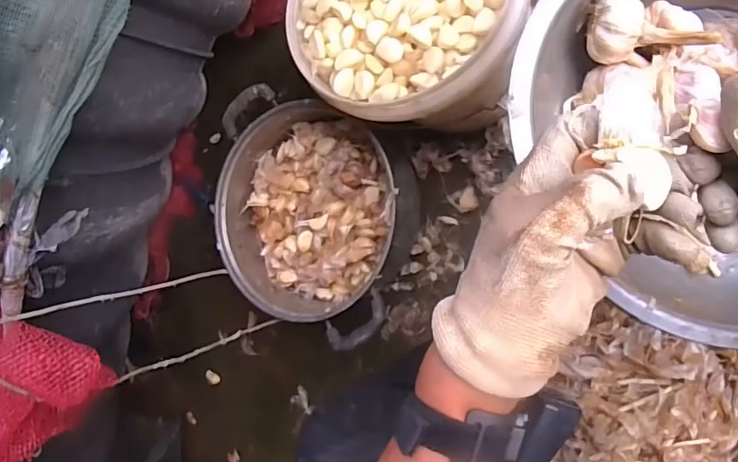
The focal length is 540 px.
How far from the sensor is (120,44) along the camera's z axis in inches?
17.39

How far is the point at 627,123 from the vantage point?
0.225 m

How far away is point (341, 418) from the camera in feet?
1.114

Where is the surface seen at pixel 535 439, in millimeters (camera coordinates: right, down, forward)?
(91, 118, 276)

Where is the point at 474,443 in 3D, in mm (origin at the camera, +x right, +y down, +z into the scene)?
(51, 107, 252)

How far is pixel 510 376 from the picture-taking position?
237mm

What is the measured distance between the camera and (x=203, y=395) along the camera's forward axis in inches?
38.44

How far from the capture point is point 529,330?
0.230 metres

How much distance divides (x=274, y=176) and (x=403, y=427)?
1.842 feet

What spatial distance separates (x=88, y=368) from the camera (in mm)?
395

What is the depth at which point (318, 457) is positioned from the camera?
1.055 ft

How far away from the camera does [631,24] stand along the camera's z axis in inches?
12.94

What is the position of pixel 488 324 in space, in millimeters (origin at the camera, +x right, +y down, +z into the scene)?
(53, 42, 233)

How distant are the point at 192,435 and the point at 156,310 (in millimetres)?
256
